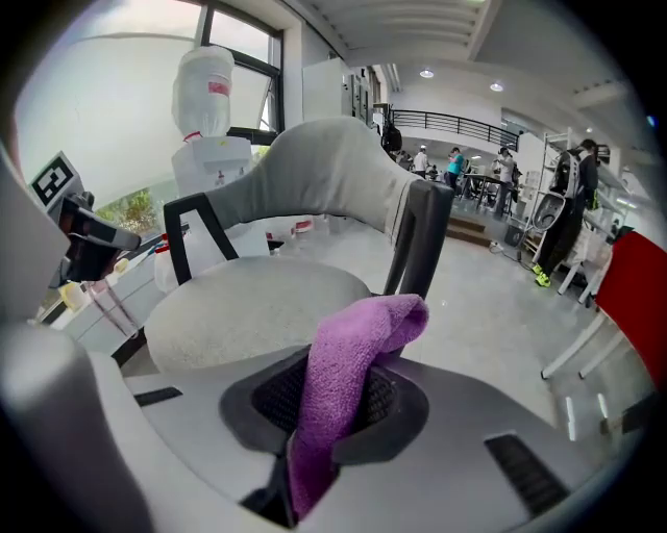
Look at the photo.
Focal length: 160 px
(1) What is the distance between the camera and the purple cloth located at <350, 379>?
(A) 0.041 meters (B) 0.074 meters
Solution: (B) 0.074 meters
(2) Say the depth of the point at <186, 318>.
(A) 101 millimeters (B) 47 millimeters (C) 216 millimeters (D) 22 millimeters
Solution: (C) 216 millimeters
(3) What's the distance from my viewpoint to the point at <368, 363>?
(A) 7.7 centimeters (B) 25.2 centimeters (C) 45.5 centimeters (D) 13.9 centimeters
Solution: (A) 7.7 centimeters
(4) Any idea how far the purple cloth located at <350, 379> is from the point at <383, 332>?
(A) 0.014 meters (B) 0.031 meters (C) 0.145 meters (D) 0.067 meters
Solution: (B) 0.031 meters
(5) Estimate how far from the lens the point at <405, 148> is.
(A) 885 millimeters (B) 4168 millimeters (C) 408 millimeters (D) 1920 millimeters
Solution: (B) 4168 millimeters
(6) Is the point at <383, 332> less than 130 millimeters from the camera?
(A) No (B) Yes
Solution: (B) Yes
